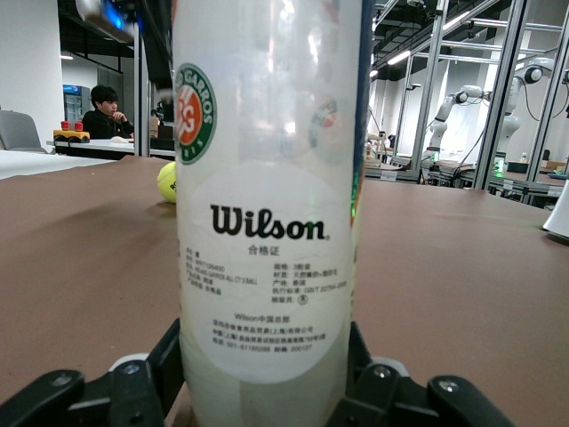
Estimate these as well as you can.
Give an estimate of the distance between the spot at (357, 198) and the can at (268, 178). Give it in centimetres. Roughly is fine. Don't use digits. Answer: Three centimetres
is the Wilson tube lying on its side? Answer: No, it's upright.
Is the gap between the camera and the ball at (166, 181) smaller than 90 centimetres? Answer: Yep
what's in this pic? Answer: A clear Wilson tube stands upright between black gripper fingers over a brown table, with a lab space behind it.
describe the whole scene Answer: A clear plastic Wilson tube with Chinese text on it fills the middle of the view, between two black gripper fingers at a brown tabletop. A yellow-green ball is partly hidden behind its left side. In the background a person in dark clothes sits at the left, and white robot arms stand near metal framing at the right.
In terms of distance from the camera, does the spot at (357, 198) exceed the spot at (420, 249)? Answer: Nope
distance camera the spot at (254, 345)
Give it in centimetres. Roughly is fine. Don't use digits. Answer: Ten centimetres
